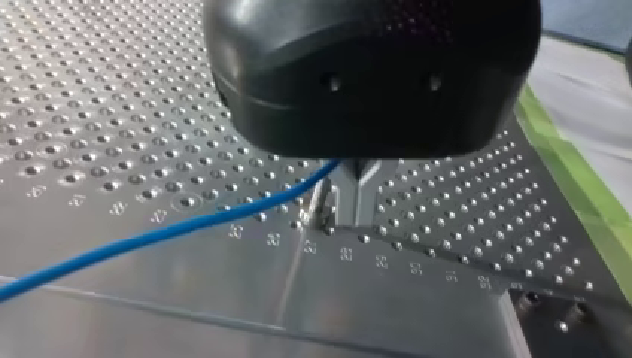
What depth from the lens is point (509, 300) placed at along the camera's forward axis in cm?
24.1

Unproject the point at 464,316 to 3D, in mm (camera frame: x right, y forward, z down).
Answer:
(73, 230, 63)

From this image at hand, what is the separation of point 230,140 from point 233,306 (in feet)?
0.446

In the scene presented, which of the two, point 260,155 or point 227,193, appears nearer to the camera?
point 227,193

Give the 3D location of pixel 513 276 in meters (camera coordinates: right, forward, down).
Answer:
(0.111, 0.264, 0.048)

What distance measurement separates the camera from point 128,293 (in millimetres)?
194

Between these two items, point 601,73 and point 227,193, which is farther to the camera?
point 601,73

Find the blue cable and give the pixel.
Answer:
[149, 239]

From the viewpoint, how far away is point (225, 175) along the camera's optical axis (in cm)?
27.2

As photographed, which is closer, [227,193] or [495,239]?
[227,193]

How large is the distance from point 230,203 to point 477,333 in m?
0.146

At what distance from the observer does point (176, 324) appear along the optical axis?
0.188 meters

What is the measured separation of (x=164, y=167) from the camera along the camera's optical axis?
264mm

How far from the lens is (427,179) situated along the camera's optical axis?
32.2 cm

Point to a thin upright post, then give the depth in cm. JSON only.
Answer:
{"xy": [319, 209], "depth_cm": 25.5}

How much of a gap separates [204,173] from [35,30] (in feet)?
0.698

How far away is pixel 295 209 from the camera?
0.863ft

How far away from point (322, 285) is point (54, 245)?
124 mm

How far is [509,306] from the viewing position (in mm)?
240
